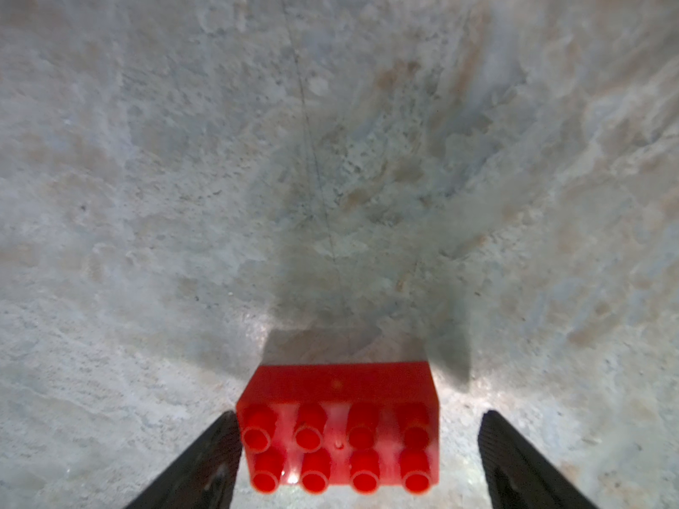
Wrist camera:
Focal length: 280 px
Which is nearest the camera out of the spot at column 410, row 402 and the spot at column 143, row 472?
=> the spot at column 410, row 402
Tell me how far into the scene the spot at column 405, row 400 sits, measured from the camera. Measure in centimetres. A rough figure will do.
=> around 8 cm
What's the straight distance from the spot at column 405, row 400 over to the spot at column 293, row 474? Measure in centimetres. A rough figure will do.
=> around 4 cm
does the spot at column 293, row 474 exceed 5 cm in distance from the camera
=> yes
Tell me if the spot at column 638, row 121 is nearer to the camera than 20 cm.
=> yes
Camera-to-spot at column 423, row 309 range? Measure in centimetres. A rough figure will do.
=> around 10 cm
Distance of the spot at column 258, row 206 from the lens? Measure in centimetres. A rough figure will do.
=> around 10 cm
What's the length of the vector from the spot at column 638, row 121 to the spot at column 410, row 402? Measure in centimetres. A rough figure will do.
=> around 10 cm
